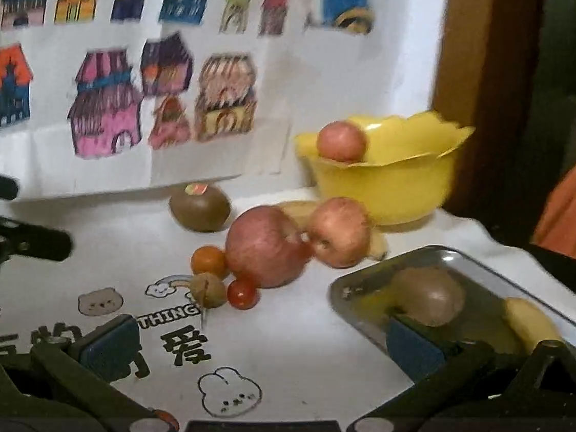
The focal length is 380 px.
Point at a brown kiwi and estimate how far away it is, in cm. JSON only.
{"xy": [200, 207], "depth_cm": 38.6}
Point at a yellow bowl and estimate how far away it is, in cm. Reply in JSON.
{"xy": [387, 185], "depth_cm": 38.3}
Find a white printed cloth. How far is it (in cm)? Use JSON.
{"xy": [310, 334], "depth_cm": 28.8}
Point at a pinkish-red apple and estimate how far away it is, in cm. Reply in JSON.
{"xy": [341, 140], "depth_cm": 46.6}
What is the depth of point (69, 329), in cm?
25.7
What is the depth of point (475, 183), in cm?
58.5
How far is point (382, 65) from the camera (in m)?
0.543
